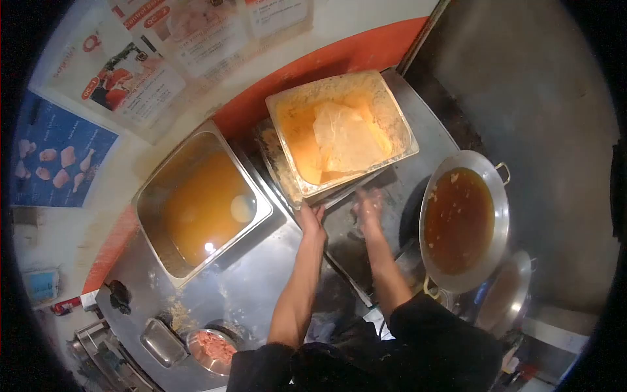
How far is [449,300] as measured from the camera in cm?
70.3

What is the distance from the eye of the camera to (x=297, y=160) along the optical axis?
570 millimetres

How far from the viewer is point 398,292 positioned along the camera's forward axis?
381mm

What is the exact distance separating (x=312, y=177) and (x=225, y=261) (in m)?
0.343

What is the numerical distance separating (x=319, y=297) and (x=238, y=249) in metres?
0.265

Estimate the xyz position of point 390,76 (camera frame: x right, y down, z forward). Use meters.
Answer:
(0.359, -0.570, 0.842)

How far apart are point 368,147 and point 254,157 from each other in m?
0.310

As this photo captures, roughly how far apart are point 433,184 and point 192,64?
0.676 meters

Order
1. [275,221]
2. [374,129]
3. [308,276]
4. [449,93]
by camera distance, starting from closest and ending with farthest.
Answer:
[308,276] → [275,221] → [374,129] → [449,93]

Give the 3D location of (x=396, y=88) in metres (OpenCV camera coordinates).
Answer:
(0.377, -0.501, 0.837)

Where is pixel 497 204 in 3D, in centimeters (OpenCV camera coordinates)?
(70.6, 5.4, 55.9)

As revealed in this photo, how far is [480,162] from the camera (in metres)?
0.557

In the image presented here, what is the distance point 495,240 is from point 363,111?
0.742 metres

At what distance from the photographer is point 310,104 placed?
1.762ft

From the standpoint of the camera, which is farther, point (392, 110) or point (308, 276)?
point (392, 110)

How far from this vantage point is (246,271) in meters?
0.503

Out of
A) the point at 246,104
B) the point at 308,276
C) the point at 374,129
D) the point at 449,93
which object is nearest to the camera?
the point at 308,276

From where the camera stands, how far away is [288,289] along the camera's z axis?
0.363m

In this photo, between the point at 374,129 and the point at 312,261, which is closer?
the point at 312,261

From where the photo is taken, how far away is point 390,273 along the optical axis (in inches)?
16.04

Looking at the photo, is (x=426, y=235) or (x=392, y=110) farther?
(x=426, y=235)

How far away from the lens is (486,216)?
569 mm

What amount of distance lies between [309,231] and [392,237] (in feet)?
1.475
